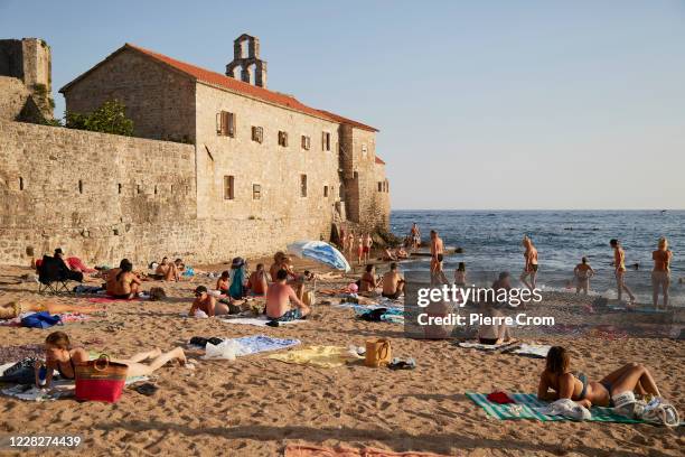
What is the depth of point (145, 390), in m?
6.410
